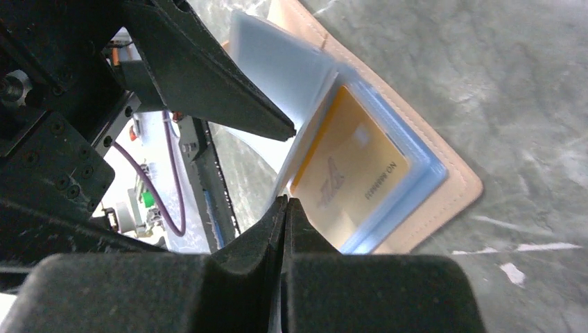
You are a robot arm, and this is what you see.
The distance from the camera to the point at (570, 185) is 89 millimeters.
The point at (543, 204) sits 95 millimeters from the camera.
From the point at (461, 180) to the point at (475, 225) it is 18 millimeters.
The distance between the lens and the point at (500, 162) is 103 millimeters.
The distance from the camera to the point at (475, 225) comes out to 114 millimeters.
The point at (19, 63) sits 104 millimeters from the camera.
Of the point at (240, 65) and the point at (461, 180), the one farther from the camera is the point at (240, 65).
The direct distance between the point at (570, 185) and the point at (240, 65) works out to 149 millimeters.
